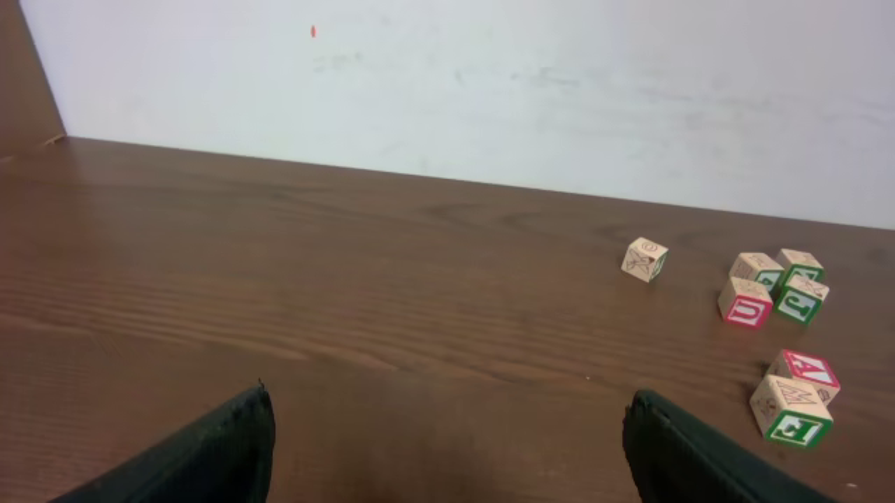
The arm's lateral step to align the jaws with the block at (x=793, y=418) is 21.8 centimeters to the right.
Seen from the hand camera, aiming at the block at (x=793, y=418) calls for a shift down.
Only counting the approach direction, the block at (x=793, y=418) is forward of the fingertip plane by 14.0 centimeters.
